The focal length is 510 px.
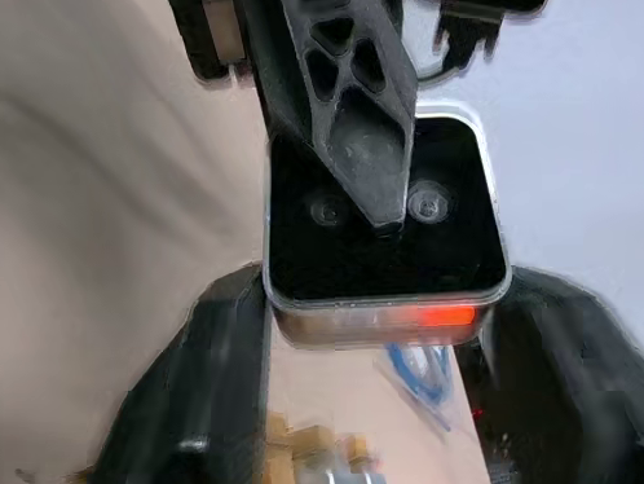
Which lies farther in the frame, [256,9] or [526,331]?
[256,9]

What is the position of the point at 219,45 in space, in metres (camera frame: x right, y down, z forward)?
(-0.027, -0.051, 0.133)

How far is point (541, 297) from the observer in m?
0.078

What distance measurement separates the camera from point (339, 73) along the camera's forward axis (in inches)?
3.45

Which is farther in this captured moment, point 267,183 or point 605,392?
point 267,183

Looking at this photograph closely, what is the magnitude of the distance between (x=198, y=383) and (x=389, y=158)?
0.049m

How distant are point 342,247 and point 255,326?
0.020 meters

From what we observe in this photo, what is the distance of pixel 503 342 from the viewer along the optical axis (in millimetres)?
82

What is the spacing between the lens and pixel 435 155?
0.097 m

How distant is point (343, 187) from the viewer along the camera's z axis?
89mm

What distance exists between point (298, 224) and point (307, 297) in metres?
0.014

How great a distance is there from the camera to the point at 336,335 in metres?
0.090

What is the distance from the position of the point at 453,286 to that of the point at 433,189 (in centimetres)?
1.9

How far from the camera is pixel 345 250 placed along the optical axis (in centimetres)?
8.9

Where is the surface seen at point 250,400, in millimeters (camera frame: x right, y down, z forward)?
(-11, 24, 78)

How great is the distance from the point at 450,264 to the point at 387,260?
1.1 centimetres

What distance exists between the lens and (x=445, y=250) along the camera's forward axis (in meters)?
0.088

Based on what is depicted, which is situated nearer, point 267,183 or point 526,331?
point 526,331

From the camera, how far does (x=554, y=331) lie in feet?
0.228

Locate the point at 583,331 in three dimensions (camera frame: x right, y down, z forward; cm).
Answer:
(3.6, 1.2, 6.9)
